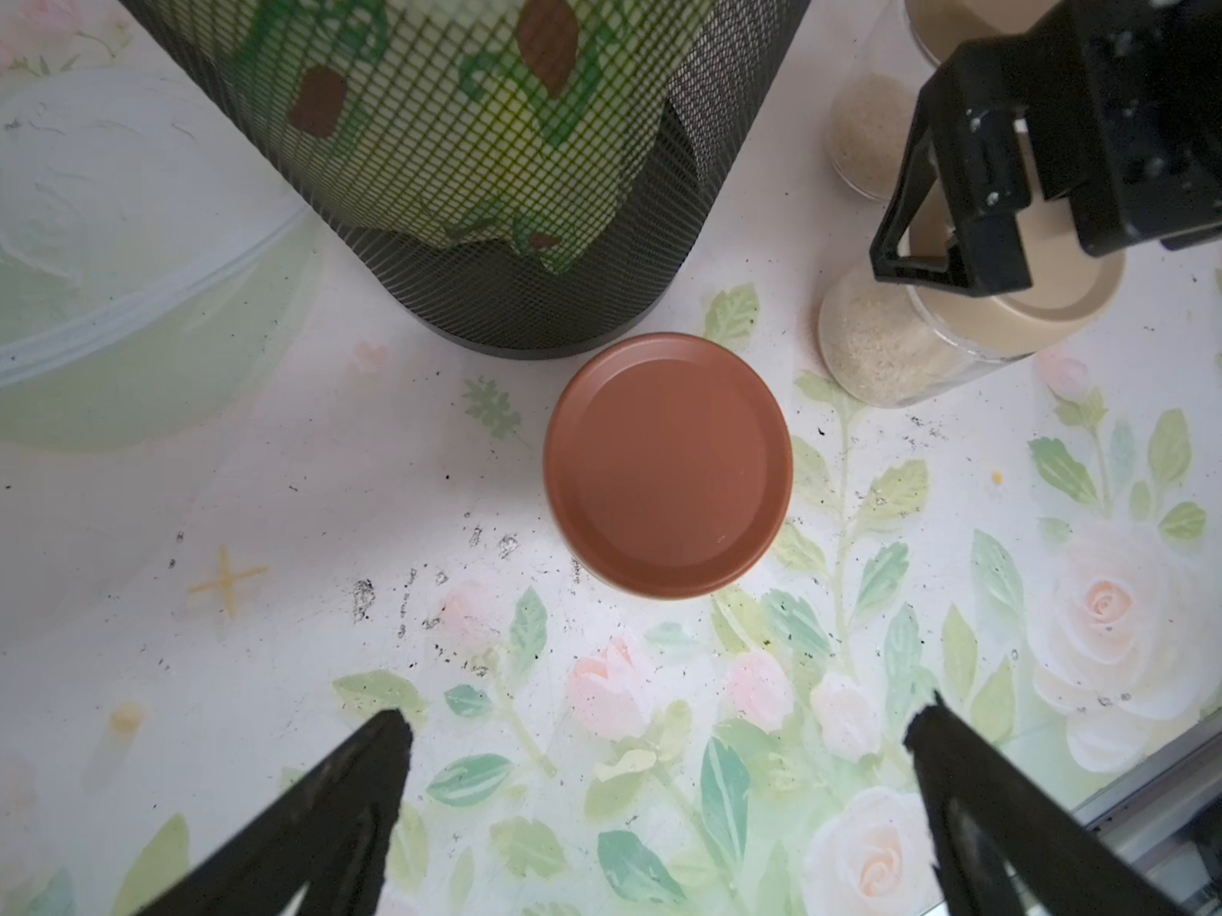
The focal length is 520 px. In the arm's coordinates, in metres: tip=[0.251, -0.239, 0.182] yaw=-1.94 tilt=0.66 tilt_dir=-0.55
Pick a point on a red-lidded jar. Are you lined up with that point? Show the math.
Red-lidded jar: pixel (668, 464)
Where the gripper would land if lowered straight down: (620, 619)
Offset right in the image ≈ 0.009 m
Offset up in the image ≈ 0.058 m
Image right, in the arm's axes = (cos(yaw), sin(yaw)) = (cos(-1.94), sin(-1.94)) = (-0.361, -0.933)
Image up, in the arm's axes = (-sin(yaw), cos(yaw)) = (0.933, -0.361)
Move = offset right × image right + offset up × image up = 0.009 × (-0.361, -0.933) + 0.058 × (0.933, -0.361) = (0.051, -0.029) m
Target = tip + move = (0.251, -0.239) + (0.051, -0.029) = (0.302, -0.268) m
Length of the move = √(0.051² + (-0.029)²) = 0.059 m
Lined up (within 0.02 m)? 0.059 ≥ 0.02, so no
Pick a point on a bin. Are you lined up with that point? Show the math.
Bin: pixel (463, 296)
Where the gripper would land if lowered straight down: (620, 619)
Offset right in the image ≈ -0.072 m
Offset up in the image ≈ 0.133 m
Image right, in the arm's axes = (cos(yaw), sin(yaw)) = (cos(-1.94), sin(-1.94)) = (-0.361, -0.933)
Image up, in the arm's axes = (-sin(yaw), cos(yaw)) = (0.933, -0.361)
Move = offset right × image right + offset up × image up = -0.072 × (-0.361, -0.933) + 0.133 × (0.933, -0.361) = (0.150, 0.019) m
Target = tip + move = (0.251, -0.239) + (0.150, 0.019) = (0.401, -0.220) m
Length of the move = √(0.150² + 0.019²) = 0.151 m
Lined up (within 0.02 m)? 0.151 ≥ 0.02, so no
